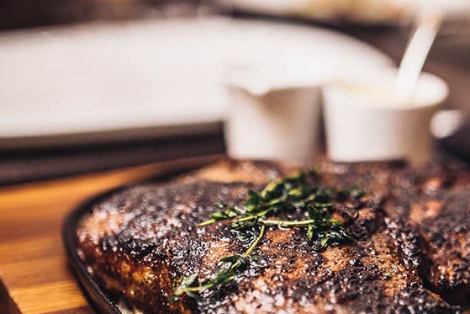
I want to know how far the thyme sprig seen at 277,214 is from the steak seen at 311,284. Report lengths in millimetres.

Approximately 60 millimetres.

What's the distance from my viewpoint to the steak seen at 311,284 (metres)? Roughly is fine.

0.46 metres from the camera.

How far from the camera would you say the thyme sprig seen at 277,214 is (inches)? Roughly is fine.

Looks like 20 inches.

